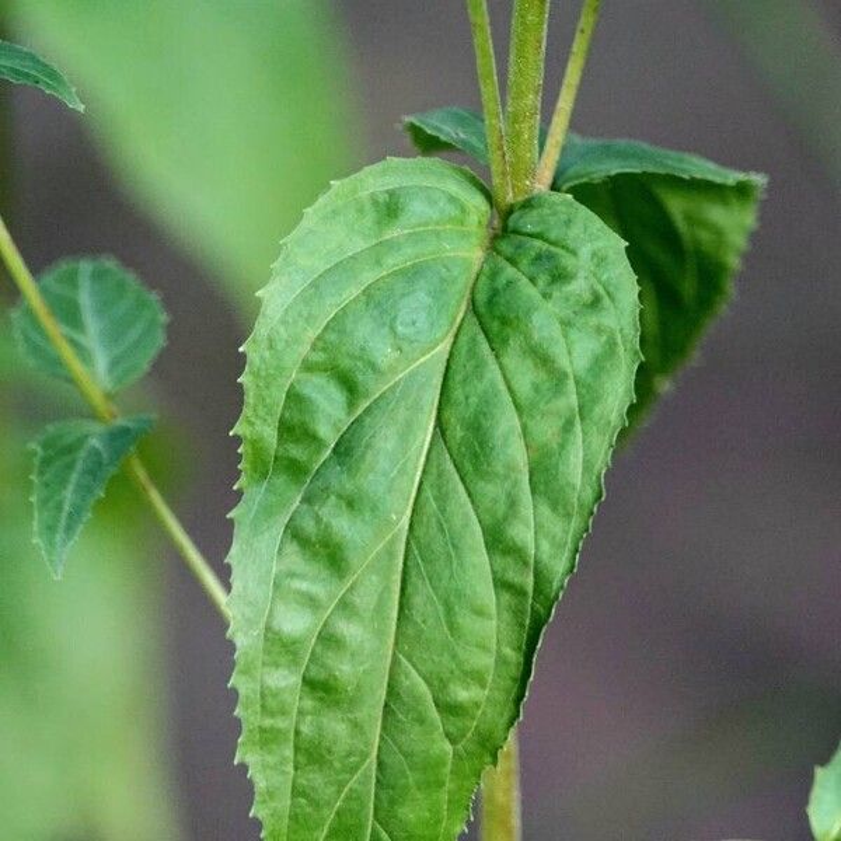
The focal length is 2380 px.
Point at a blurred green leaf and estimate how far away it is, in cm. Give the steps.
Position in the image: (76, 477)
Edges: (41, 550), (104, 424)
Apparent size = √((104 − 41)² + (550 − 424)²) = 141 px
Real size ≈ 1.9 cm
Distance = focal length × real size / apparent size = 2380 × 1.9 / 141 = 32.1 cm
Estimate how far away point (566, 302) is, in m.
0.288
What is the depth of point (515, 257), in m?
0.293
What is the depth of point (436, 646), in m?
0.284
